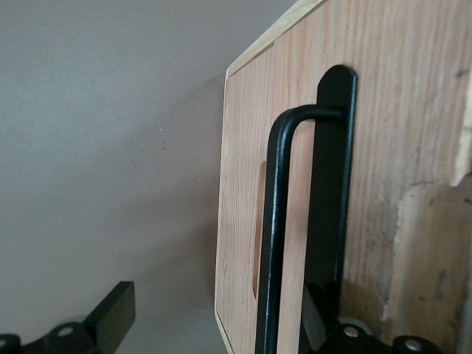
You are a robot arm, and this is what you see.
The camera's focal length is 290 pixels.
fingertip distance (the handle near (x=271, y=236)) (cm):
4.7
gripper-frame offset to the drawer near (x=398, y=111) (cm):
right by 7.3, up by 8.7, back by 4.1
